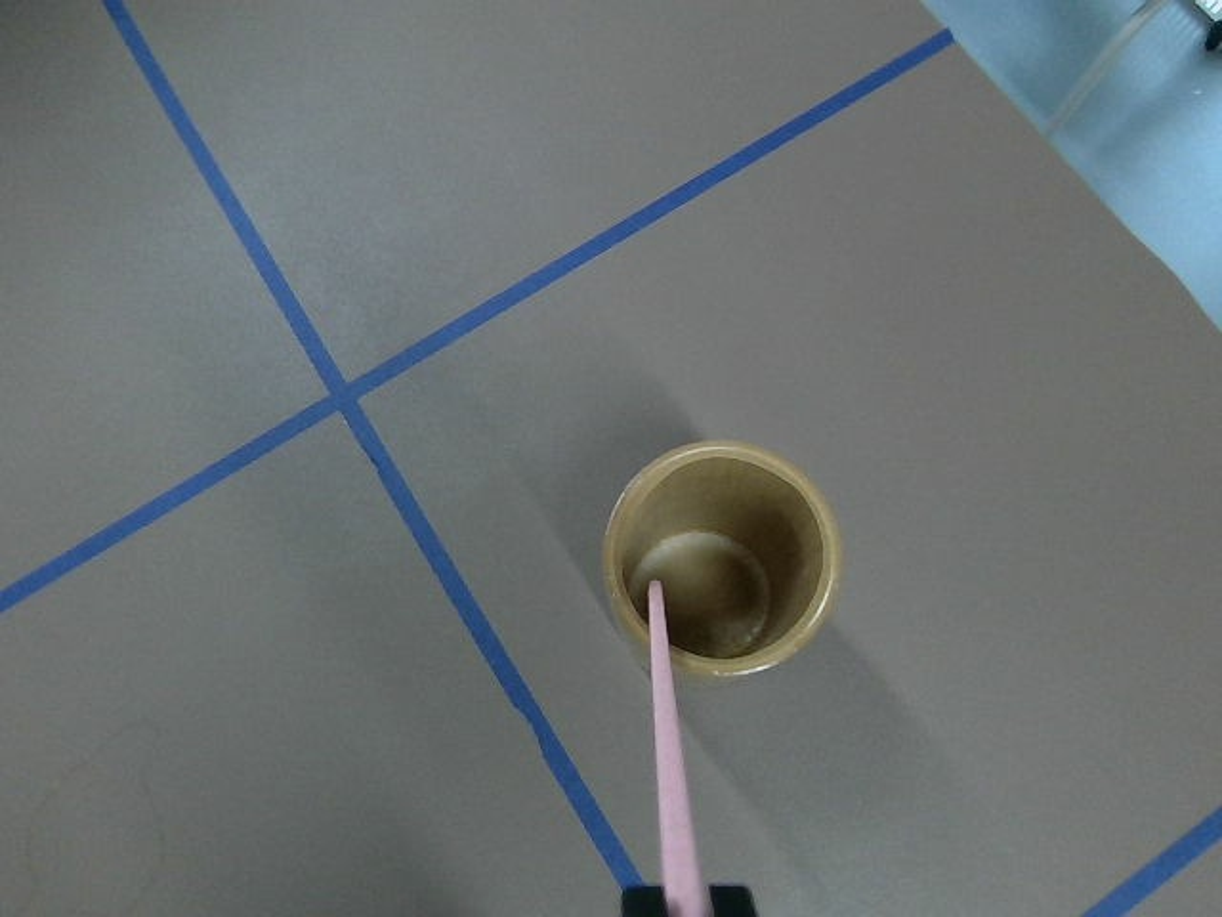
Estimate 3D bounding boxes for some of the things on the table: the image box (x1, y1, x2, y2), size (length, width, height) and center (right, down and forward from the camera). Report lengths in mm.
- beige cup: [603, 441, 842, 676], [81, 78, 134], [40, 47, 363] mm

